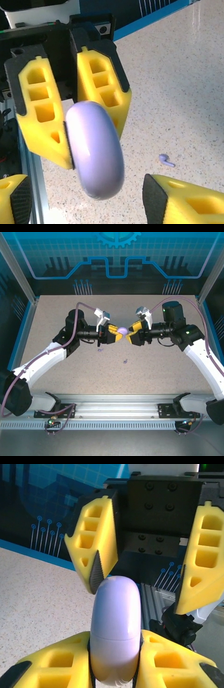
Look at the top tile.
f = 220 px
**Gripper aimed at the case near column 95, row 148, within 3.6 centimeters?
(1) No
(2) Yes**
2

